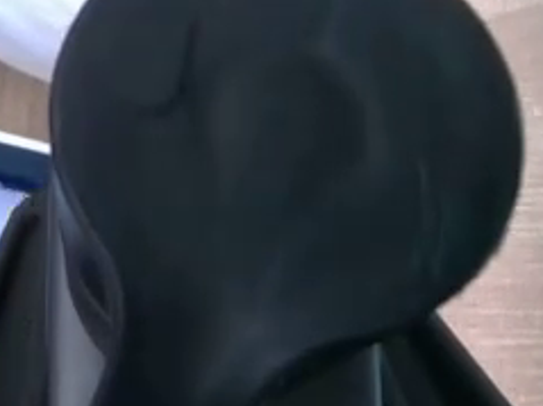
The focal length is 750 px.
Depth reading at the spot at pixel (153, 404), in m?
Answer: 0.056
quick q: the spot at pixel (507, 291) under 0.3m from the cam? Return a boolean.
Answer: False
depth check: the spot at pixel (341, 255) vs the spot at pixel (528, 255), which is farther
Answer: spot at pixel (528, 255)
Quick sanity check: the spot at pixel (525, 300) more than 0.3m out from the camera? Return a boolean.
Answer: True
